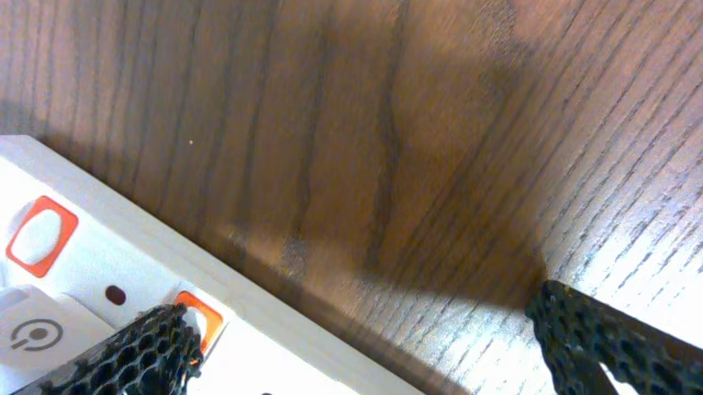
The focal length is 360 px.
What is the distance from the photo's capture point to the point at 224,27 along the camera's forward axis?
0.103 meters

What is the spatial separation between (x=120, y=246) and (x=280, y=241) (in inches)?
1.86

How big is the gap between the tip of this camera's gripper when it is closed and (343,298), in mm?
17

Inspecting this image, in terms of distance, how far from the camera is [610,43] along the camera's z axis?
81 mm

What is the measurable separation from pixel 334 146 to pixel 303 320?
0.056 meters

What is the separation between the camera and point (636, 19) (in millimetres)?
79

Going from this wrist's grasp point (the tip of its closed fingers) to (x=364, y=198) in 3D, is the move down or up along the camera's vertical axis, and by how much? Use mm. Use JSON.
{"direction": "up", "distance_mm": 34}

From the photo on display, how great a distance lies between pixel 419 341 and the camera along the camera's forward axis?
0.356 feet

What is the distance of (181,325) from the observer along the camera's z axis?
0.318 feet

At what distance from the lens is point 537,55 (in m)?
0.085

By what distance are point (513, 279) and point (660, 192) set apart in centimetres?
4.0

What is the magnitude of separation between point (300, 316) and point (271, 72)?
7.5 cm

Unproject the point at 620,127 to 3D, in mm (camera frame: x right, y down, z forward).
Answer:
(65, -16, 84)

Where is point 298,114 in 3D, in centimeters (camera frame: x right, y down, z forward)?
(-1.4, -2.4, 10.3)

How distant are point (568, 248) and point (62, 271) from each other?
0.475 ft

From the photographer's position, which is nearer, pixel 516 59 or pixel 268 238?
pixel 516 59

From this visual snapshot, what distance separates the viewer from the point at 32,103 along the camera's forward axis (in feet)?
0.415

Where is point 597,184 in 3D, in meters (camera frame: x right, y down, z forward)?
(0.062, -0.003, 0.088)

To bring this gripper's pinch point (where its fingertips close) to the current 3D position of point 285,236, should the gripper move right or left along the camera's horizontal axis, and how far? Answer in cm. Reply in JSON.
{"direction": "left", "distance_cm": 2.0}

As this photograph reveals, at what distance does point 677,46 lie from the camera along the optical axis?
0.257ft

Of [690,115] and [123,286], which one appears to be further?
[123,286]

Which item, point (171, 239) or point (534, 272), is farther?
point (171, 239)

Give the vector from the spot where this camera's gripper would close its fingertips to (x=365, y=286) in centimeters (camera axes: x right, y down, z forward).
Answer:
(0.5, -0.7, 1.4)

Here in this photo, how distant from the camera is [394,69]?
9.4 cm

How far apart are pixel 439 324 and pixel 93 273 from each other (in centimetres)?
10.4
